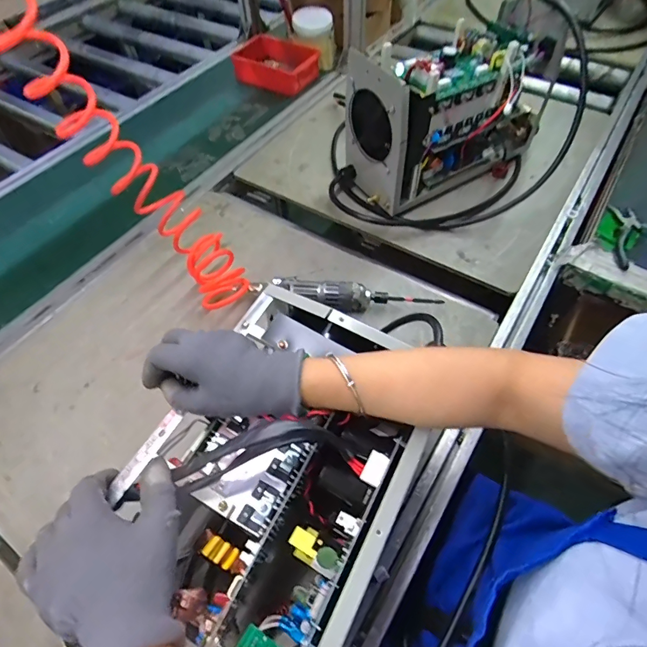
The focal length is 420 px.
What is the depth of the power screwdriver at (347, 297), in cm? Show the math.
Edge pixels: (271, 282), (443, 303)
Actual size across the line of sight ≈ 26.4 cm
Apparent size = √((443 - 271)² + (303 - 282)²) = 173 px
Depth = focal length · actual size / apparent size = 420 · 26.4 / 173 = 64.1 cm
